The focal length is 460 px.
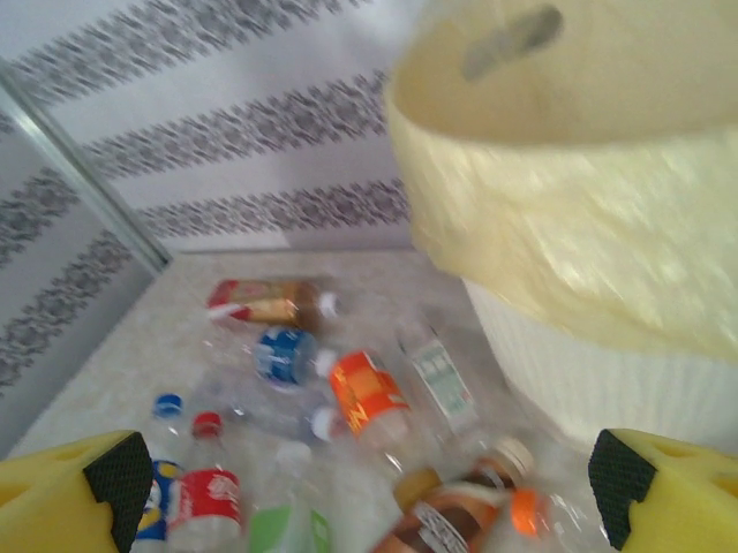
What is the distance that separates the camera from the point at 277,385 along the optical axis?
0.47m

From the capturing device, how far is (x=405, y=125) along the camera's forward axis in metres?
0.22

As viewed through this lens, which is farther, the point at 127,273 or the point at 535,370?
the point at 127,273

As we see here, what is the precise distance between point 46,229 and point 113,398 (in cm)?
30.9

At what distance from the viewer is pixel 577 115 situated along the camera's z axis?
1.171ft

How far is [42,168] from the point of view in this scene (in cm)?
71.4

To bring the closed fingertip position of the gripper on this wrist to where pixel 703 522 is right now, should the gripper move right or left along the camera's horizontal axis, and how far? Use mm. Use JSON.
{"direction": "right", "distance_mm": 48}

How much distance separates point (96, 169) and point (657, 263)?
2.767ft

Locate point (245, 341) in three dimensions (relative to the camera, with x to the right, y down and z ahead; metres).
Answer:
(-0.143, 0.069, 0.521)

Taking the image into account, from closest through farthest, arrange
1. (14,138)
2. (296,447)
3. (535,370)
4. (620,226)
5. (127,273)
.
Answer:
(620,226) → (535,370) → (296,447) → (14,138) → (127,273)

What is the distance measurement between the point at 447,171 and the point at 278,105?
16.11 inches

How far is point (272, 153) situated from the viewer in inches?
23.72

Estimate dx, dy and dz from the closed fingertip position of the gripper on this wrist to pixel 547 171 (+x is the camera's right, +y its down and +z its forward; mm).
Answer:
(64, -75, 71)

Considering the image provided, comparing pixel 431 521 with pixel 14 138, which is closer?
pixel 431 521

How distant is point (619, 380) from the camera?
257 millimetres

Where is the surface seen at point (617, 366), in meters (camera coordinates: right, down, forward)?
(0.136, 0.047, 0.246)

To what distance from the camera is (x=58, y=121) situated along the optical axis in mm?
702

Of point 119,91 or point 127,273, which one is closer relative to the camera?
point 119,91

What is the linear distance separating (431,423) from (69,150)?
721 mm

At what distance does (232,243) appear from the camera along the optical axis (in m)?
0.79

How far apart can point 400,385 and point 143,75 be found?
50.5cm

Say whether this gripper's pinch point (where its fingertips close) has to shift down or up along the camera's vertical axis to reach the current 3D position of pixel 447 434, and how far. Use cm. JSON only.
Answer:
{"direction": "down", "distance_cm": 8.8}

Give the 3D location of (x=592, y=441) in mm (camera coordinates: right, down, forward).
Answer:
(167, 120, 337)

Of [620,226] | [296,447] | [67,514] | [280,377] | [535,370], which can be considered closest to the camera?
[67,514]

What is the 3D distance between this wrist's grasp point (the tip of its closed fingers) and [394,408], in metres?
0.32

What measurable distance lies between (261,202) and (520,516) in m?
0.54

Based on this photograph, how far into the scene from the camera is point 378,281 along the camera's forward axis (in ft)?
1.98
